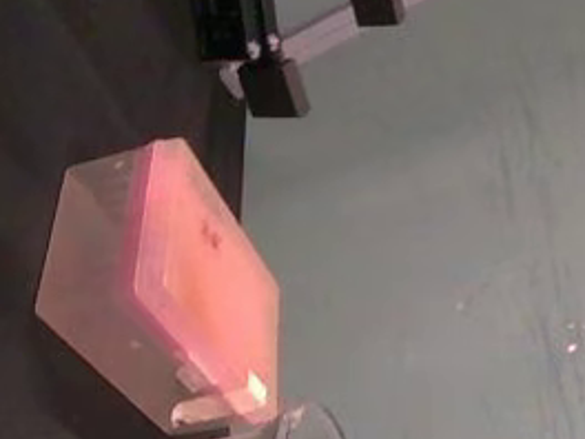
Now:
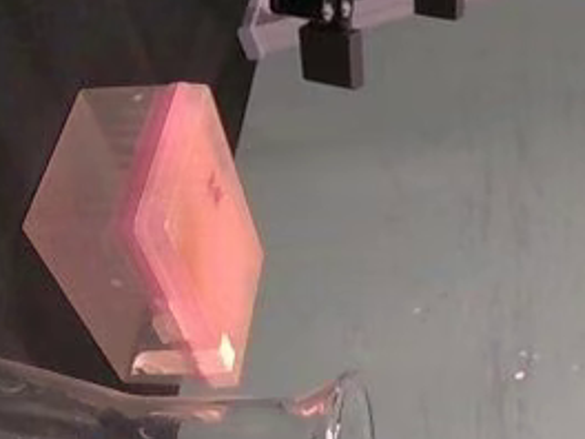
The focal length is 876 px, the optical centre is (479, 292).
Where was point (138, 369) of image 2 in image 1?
[178, 421]
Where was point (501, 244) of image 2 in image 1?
[530, 223]
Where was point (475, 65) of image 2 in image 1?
[471, 51]
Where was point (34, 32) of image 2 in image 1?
[7, 125]
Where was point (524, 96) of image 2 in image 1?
[524, 71]
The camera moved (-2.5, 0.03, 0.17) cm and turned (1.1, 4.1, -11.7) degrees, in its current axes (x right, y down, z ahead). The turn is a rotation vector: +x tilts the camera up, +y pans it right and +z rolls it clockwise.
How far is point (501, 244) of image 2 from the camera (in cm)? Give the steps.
Same point in image 1: (530, 223)
Lens distortion: small
With the camera's turn undone = (530, 223) rotated by (-1.1, -4.1, 11.7) degrees = (479, 245)
Parallax in x = 479 − 501 = -22 px
Pixels from centre = 479 − 479 = 0 px
Depth = (focal length × move right − pixels from centre × move ahead) ÷ parallax = (876 × (-2.5) − 0 × 0.17) ÷ (-22) = (-2190 − 0) ÷ (-22) = -2190 ÷ (-22) = 99.5 cm
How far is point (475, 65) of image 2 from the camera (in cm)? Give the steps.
Same point in image 1: (471, 51)
Lens distortion: small
With the camera's turn undone = (471, 51) rotated by (-1.1, -4.1, 11.7) degrees = (456, 66)
Parallax in x = 456 − 475 = -19 px
Pixels from centre = 456 − 479 = -23 px
Depth = (focal length × move right − pixels from centre × move ahead) ÷ parallax = (876 × (-2.5) − (-23) × 0.17) ÷ (-19) = (-2190 − (-3.91)) ÷ (-19) = -2186.09 ÷ (-19) = 115.1 cm
